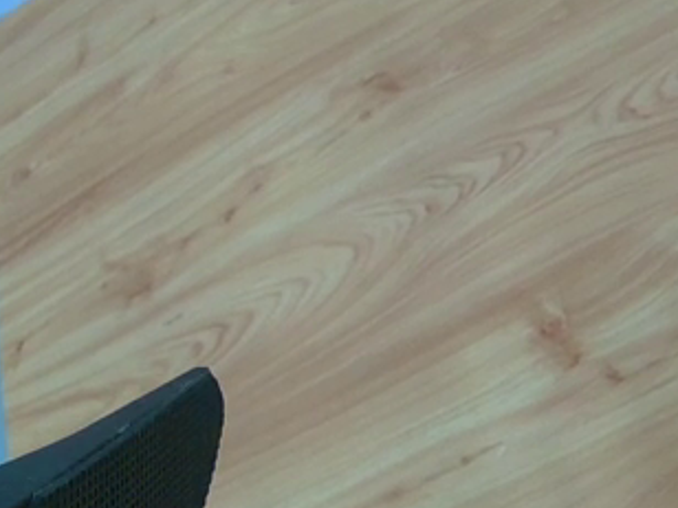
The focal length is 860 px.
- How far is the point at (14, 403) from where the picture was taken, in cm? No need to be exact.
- The depth is 54 cm.
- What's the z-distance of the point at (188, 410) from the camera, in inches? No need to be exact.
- 5 in, roughly.
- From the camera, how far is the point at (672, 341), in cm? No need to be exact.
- Its depth is about 35 cm.
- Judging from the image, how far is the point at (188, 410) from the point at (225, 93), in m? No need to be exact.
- Approximately 0.42 m.
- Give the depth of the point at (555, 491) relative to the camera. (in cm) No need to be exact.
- Roughly 35 cm.
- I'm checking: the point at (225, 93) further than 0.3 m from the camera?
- yes
